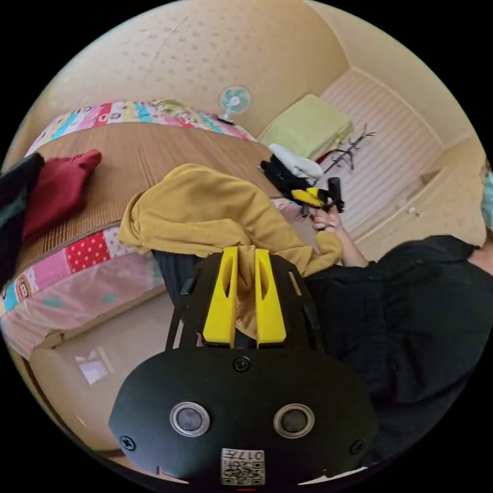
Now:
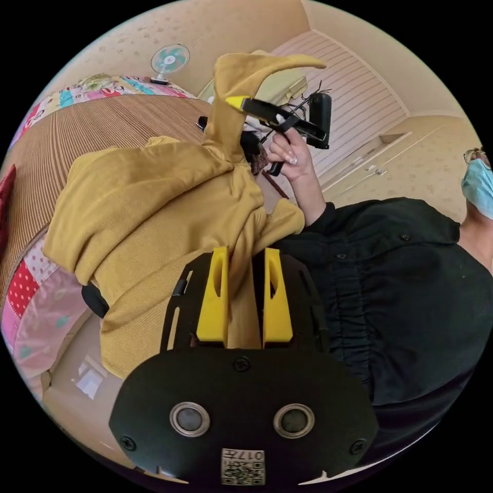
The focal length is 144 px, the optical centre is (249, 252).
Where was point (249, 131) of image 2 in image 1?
[302, 177]
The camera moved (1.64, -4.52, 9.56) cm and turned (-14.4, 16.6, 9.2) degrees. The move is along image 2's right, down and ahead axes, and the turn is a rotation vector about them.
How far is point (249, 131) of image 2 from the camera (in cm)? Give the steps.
Same point in image 1: (302, 177)
Lens distortion: too large to triangulate
Depth by eye ≈ 60.4 cm
